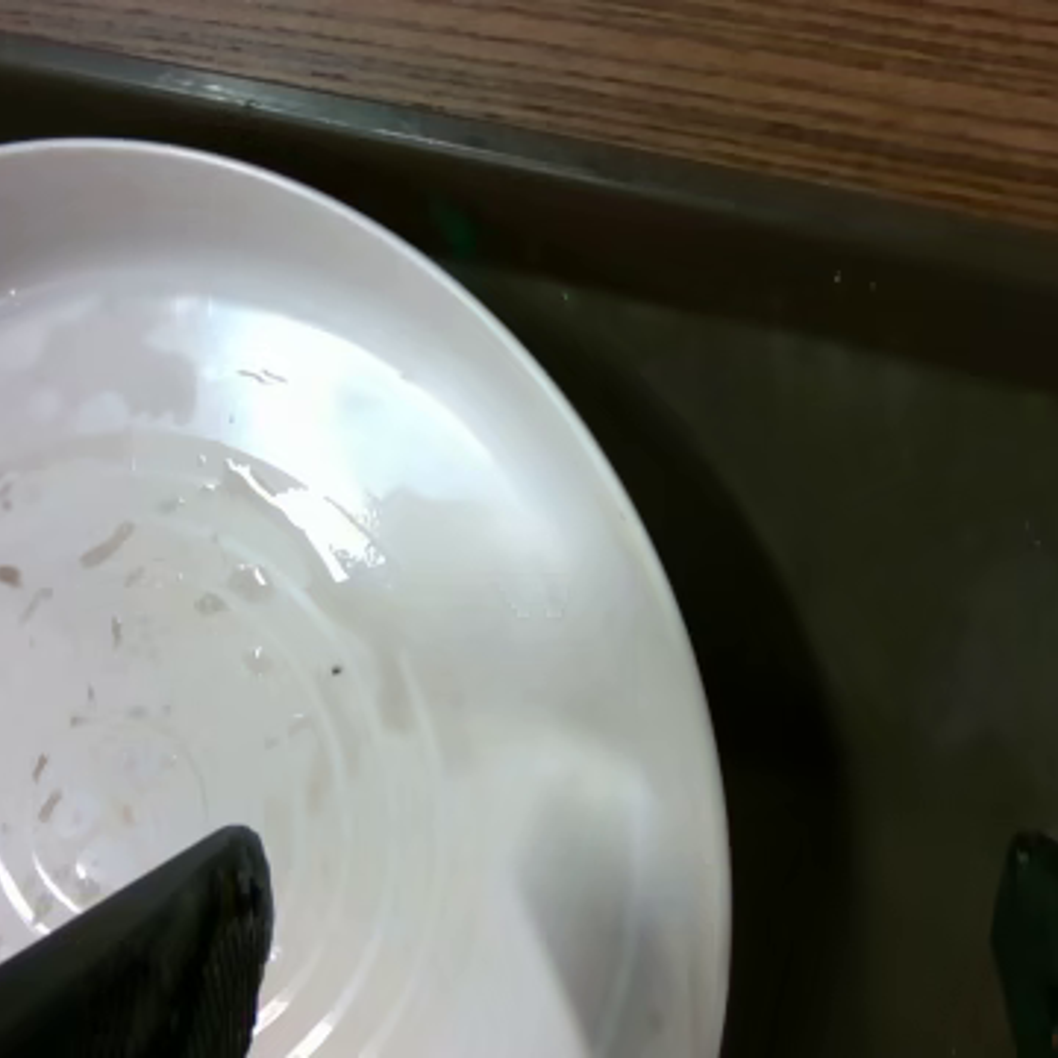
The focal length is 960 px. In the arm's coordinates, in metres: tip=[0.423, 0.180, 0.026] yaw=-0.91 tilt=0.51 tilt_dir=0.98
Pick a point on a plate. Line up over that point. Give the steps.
Plate: at (101, 383)
Going straight down, the gripper lands at: (670, 807)
Gap right in the image ≈ -0.087 m
Gap up in the image ≈ 0.059 m
Image right, in the arm's axes = (cos(yaw), sin(yaw)) = (cos(-0.91), sin(-0.91)) = (0.614, -0.790)
Image up, in the arm's axes = (-sin(yaw), cos(yaw)) = (0.790, 0.614)
Move = gap right × image right + gap up × image up = -0.087 × (0.614, -0.790) + 0.059 × (0.790, 0.614) = (-0.007, 0.105) m
Target = tip + move = (0.423, 0.180) + (-0.007, 0.105) = (0.416, 0.285) m
Distance to move = √((-0.007)² + 0.105²) = 0.105 m
Lined up to begin with (within 0.02 m)? 0.105 ≥ 0.02, so no
